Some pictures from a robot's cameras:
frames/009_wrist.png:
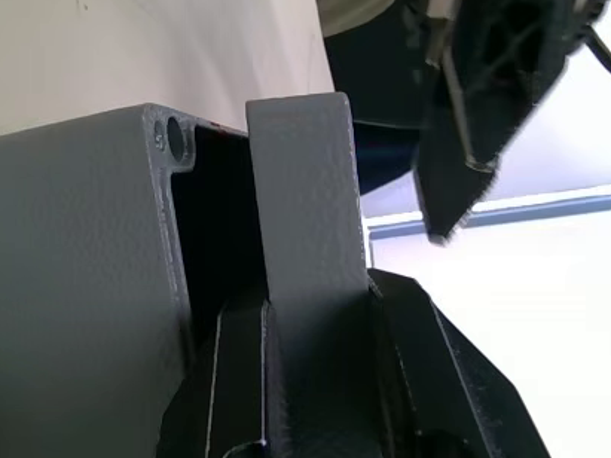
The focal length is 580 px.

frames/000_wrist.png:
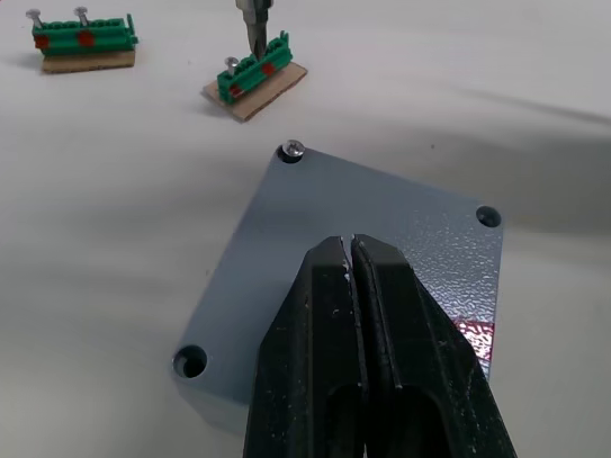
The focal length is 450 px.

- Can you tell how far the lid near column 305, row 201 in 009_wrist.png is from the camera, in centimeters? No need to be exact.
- ~9 cm
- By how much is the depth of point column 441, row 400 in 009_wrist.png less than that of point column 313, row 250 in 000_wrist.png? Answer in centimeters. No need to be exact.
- 3 cm
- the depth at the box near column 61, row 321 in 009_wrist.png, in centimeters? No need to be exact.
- ~9 cm
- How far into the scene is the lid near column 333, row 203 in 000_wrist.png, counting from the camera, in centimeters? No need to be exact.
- ~12 cm
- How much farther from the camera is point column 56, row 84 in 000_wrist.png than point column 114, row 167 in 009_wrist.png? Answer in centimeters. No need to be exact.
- 13 cm
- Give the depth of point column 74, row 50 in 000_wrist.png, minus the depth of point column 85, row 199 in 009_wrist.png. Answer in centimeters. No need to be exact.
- 13 cm
